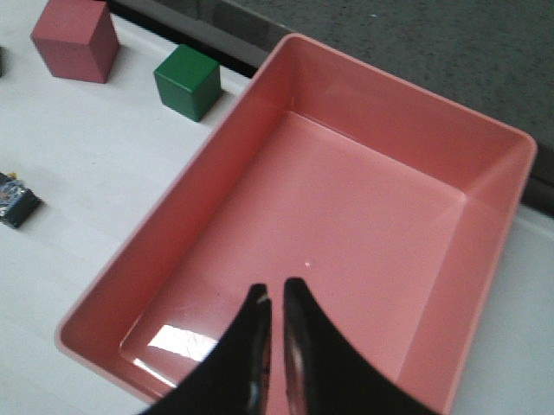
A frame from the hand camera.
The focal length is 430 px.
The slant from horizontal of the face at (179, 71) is 1°.
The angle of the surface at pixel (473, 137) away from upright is 4°.
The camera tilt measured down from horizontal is 65°.
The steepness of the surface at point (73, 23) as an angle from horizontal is 1°.
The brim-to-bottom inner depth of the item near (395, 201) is 95 mm.
